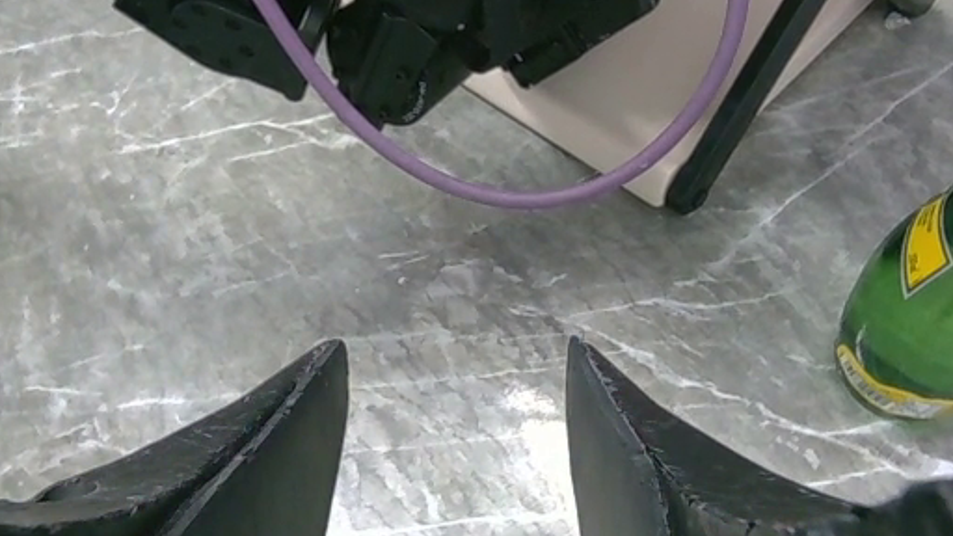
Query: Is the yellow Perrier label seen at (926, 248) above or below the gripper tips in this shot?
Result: above
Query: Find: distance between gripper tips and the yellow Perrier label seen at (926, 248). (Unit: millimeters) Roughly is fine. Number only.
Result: 203
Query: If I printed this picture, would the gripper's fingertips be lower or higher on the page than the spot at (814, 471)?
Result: higher
